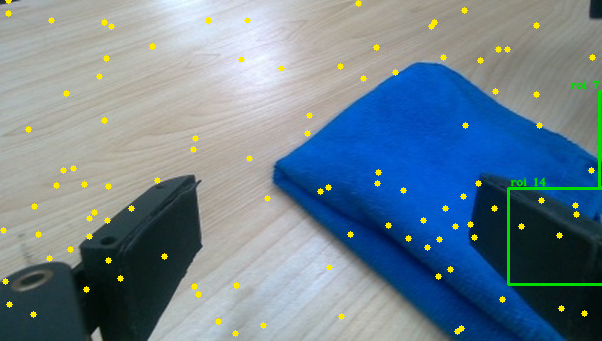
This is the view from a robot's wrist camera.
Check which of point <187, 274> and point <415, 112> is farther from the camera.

point <415, 112>

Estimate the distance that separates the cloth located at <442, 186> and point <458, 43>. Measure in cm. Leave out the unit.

19.7

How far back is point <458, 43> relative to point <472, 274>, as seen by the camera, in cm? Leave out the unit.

16.4

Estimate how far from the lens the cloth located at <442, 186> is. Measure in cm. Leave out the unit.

17.1

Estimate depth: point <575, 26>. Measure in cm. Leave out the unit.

33.3

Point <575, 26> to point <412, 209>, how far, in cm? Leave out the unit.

35.2

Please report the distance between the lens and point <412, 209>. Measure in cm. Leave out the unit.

15.0

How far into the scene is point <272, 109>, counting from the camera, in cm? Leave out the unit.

22.6

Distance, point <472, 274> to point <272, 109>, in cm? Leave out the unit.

16.1

